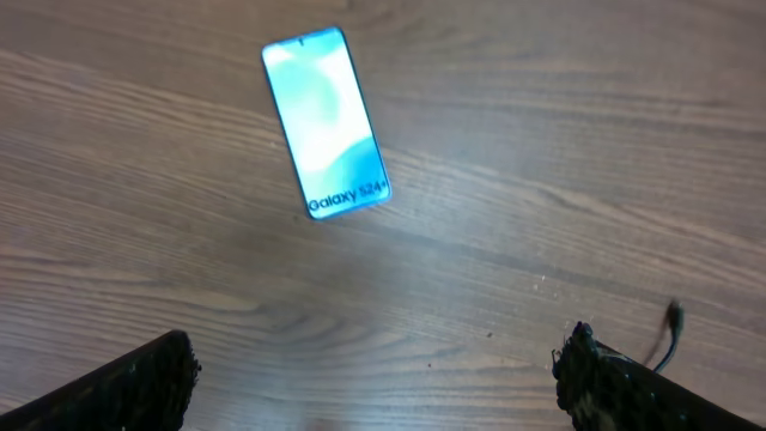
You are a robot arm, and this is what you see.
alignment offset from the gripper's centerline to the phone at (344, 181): left by 0.034 m, down by 0.049 m
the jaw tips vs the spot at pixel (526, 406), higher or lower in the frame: higher
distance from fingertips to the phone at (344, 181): 0.253 m
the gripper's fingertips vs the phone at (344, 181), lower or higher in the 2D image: lower
